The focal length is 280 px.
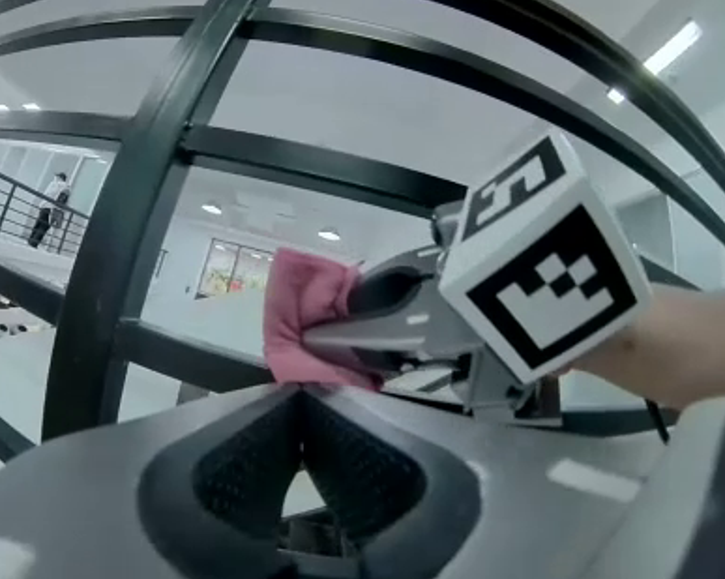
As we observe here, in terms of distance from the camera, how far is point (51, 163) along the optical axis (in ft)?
10.56

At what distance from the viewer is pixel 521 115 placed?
6.077ft

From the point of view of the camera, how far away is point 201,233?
6.56 m

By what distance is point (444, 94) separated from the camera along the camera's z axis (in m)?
3.03

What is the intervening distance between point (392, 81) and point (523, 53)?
1652 millimetres

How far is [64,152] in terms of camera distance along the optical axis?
130.52 inches

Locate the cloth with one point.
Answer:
(306, 317)

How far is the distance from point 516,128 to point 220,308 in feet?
8.08

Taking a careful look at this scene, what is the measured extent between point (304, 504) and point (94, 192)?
577.9 cm

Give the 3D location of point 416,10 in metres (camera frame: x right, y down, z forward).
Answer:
(0.670, -2.608, 2.005)

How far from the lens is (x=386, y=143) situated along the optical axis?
4.12 m

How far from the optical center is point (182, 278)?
6377 mm

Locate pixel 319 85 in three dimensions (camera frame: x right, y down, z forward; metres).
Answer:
(-0.460, -2.633, 3.085)

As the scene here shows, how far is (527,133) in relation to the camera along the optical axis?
1818 mm
